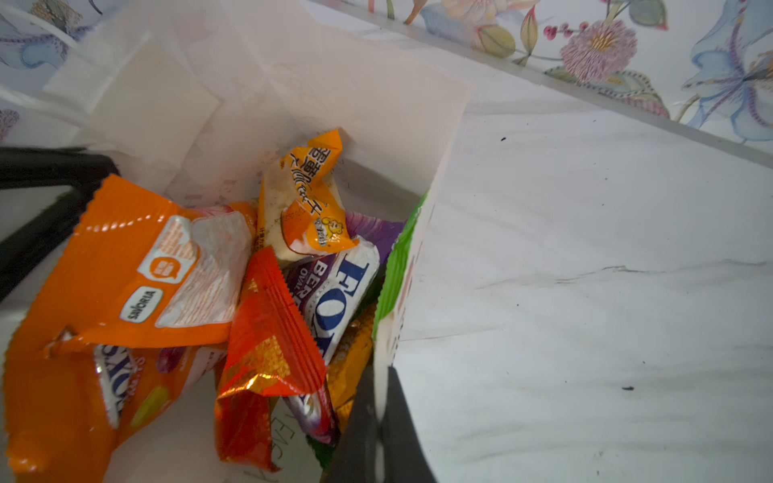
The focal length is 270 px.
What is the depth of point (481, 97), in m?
0.42
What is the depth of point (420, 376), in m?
0.33
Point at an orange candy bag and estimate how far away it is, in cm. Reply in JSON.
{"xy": [275, 364], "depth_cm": 12.6}
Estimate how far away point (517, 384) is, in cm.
32.7
